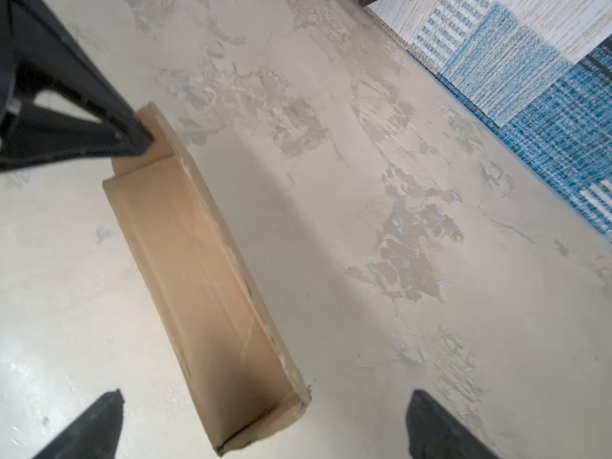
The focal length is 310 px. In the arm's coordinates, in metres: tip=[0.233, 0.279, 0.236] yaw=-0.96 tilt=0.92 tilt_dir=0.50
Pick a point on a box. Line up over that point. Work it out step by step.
Box: at (191, 259)
Where the gripper would land: (243, 408)
Offset right in the image ≈ -0.030 m
Offset up in the image ≈ 0.067 m
Image right, in the arm's axes = (cos(yaw), sin(yaw)) = (cos(-0.96), sin(-0.96)) = (0.574, -0.819)
Image up, in the arm's axes = (-sin(yaw), cos(yaw)) = (0.819, 0.574)
Move = offset right · image right + offset up · image up = -0.030 · (0.574, -0.819) + 0.067 · (0.819, 0.574) = (0.038, 0.063) m
New position = tip + move = (0.233, 0.279) + (0.038, 0.063) = (0.271, 0.342) m
Distance to move = √(0.038² + 0.063²) = 0.074 m
Lined up before moving (within 0.02 m)? 0.074 ≥ 0.02, so no
